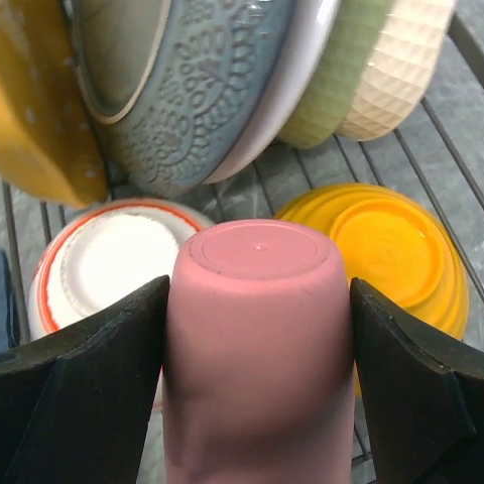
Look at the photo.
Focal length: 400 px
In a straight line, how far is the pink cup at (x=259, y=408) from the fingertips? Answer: 50 millimeters, roughly.
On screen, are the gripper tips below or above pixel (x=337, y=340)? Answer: The gripper tips appear above pixel (x=337, y=340) in the photo.
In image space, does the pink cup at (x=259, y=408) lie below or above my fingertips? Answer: The pink cup at (x=259, y=408) appears below the fingertips in the photo.
